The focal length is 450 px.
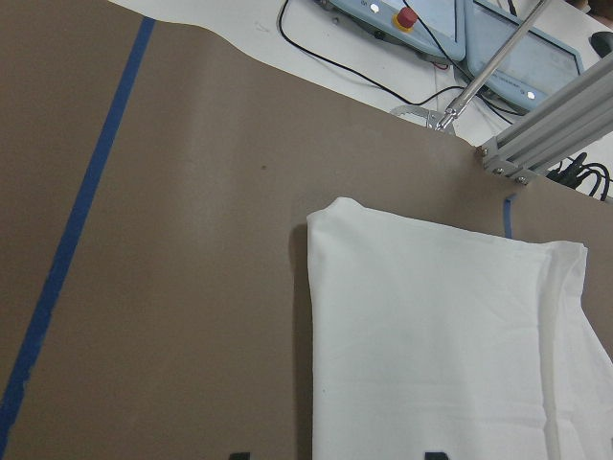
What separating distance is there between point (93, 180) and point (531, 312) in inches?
16.14

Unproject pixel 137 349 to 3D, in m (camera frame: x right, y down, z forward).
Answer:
(-0.107, 0.074, 0.281)

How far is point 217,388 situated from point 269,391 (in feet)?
0.118

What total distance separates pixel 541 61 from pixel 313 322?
765 mm

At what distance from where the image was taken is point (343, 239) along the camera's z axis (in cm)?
37.8

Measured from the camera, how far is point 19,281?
0.269 metres

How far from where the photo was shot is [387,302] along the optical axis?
0.376 m

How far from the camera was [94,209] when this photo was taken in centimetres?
30.4

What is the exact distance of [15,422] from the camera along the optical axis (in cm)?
24.1

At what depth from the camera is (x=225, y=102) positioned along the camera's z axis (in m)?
0.387

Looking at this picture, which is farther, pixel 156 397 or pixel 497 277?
pixel 497 277

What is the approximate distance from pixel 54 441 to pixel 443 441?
0.270m

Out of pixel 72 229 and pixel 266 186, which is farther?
pixel 266 186

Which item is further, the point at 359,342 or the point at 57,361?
the point at 359,342

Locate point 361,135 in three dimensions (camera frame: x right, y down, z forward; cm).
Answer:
(5.4, -9.6, 44.3)

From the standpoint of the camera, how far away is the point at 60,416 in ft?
0.823

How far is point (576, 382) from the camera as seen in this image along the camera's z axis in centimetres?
43.0

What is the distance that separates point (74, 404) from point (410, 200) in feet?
1.067

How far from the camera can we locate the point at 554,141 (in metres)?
0.446

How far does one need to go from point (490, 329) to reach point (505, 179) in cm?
18.7

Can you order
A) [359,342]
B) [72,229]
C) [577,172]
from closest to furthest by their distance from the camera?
[72,229]
[359,342]
[577,172]

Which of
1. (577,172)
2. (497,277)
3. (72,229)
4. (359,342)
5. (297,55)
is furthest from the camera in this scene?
(577,172)

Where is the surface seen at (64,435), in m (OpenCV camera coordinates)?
(-0.136, 0.114, 0.248)
